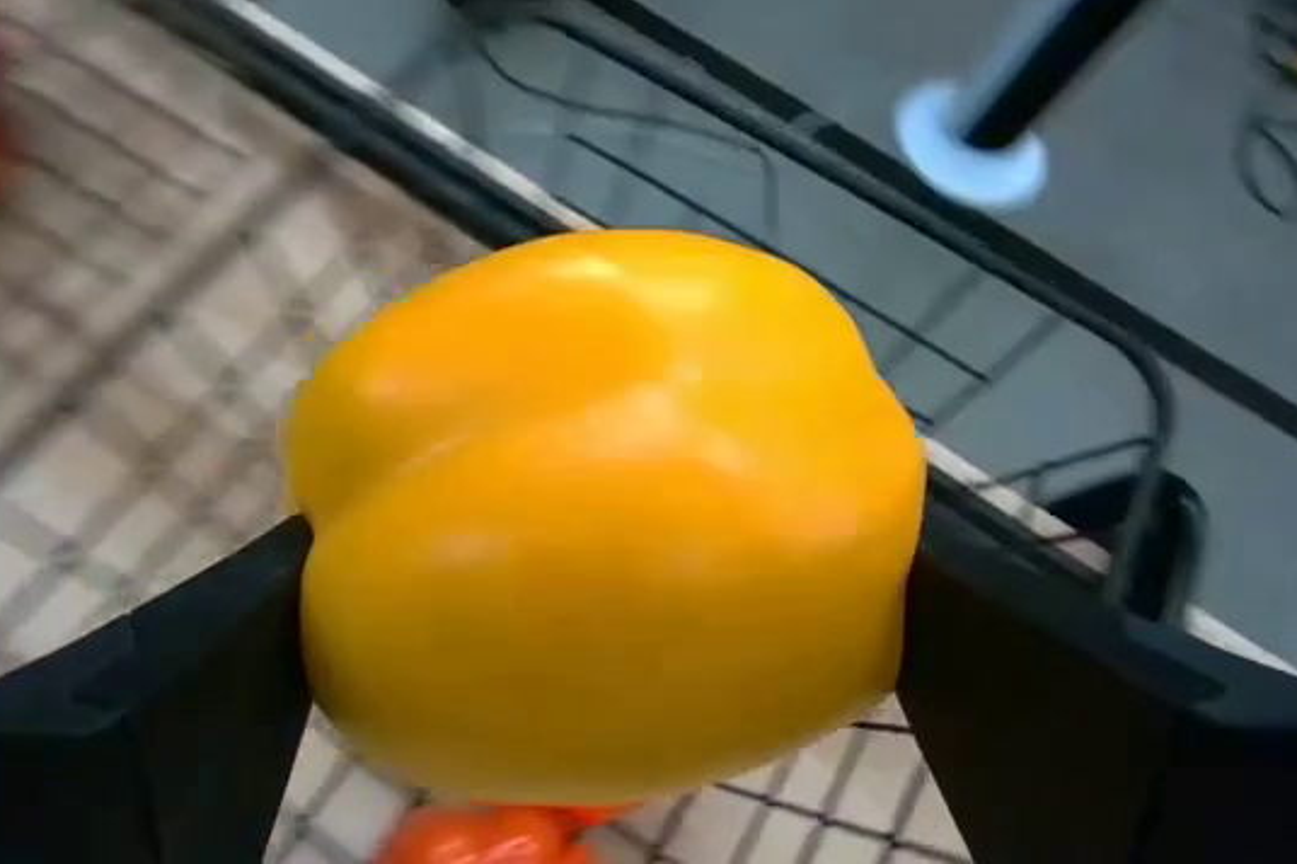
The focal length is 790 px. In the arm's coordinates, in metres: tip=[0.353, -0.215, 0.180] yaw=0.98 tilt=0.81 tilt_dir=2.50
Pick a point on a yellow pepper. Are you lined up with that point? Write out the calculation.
Yellow pepper: at (608, 514)
Spot straight below the gripper: (622, 557)
Gap right in the image ≈ -0.006 m
Gap up in the image ≈ -0.004 m
Image right, in the arm's axes = (cos(yaw), sin(yaw)) = (cos(0.98), sin(0.98)) = (0.557, 0.830)
Image up, in the arm's axes = (-sin(yaw), cos(yaw)) = (-0.830, 0.557)
Move = gap right · image right + gap up · image up = -0.006 · (0.557, 0.830) + (-0.004) · (-0.830, 0.557) = (0.000, -0.007) m
Goal = tip + move = (0.353, -0.215) + (0.000, -0.007) = (0.353, -0.222) m
Length of the move = √(0.000² + (-0.007)²) = 0.007 m
Lined up (within 0.02 m)? 0.007 < 0.02, so yes
